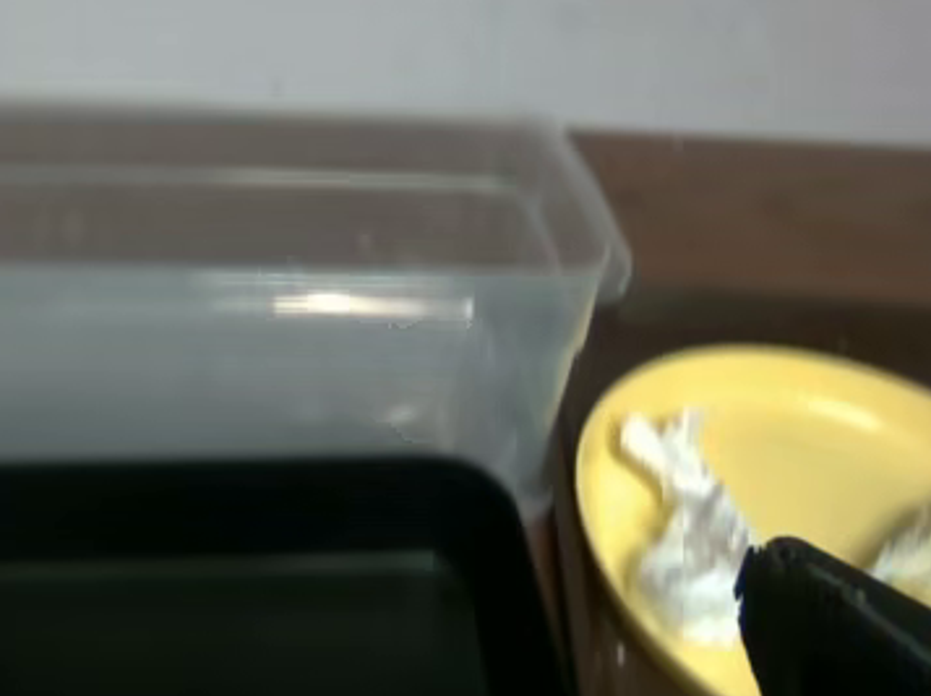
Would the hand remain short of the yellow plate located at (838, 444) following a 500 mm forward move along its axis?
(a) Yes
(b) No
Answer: b
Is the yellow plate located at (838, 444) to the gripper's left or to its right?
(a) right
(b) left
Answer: a
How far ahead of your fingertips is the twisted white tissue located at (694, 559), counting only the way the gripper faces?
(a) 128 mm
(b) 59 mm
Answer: a
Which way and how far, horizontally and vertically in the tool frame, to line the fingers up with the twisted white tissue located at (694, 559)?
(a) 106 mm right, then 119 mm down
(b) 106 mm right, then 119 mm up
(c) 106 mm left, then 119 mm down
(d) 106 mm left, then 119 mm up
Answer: a
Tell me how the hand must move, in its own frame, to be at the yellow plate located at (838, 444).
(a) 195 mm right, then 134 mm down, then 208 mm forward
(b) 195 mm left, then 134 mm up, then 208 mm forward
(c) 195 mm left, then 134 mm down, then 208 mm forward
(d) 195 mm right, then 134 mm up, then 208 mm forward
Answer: a
